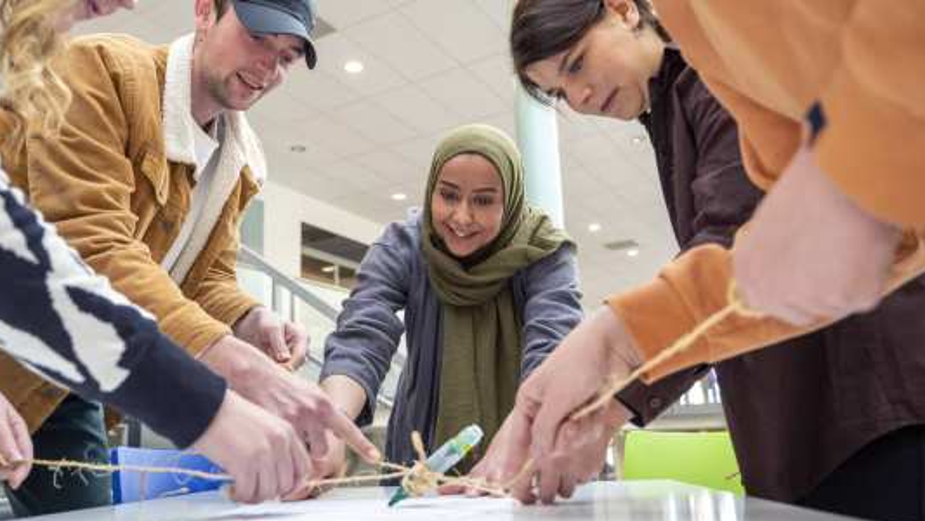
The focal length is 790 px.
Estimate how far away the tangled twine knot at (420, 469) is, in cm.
87.9
